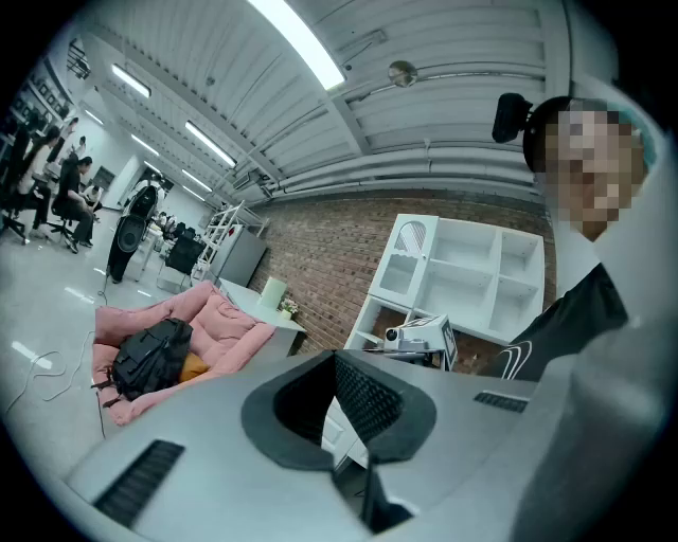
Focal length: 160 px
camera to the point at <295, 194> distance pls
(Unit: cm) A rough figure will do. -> 254cm
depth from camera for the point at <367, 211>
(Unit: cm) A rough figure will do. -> 172cm
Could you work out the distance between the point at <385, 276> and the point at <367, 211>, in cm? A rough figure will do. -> 102cm
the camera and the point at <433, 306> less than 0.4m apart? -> no
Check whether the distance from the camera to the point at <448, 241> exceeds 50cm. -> yes
